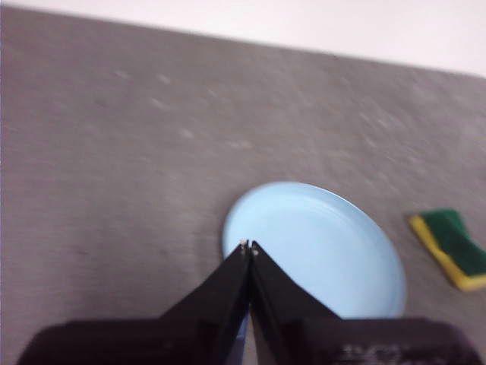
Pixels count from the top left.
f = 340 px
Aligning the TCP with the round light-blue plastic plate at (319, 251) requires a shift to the right.
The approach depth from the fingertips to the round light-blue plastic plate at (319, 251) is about 225 millimetres.
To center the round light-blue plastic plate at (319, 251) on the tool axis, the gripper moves 80 millimetres right and 138 millimetres down.
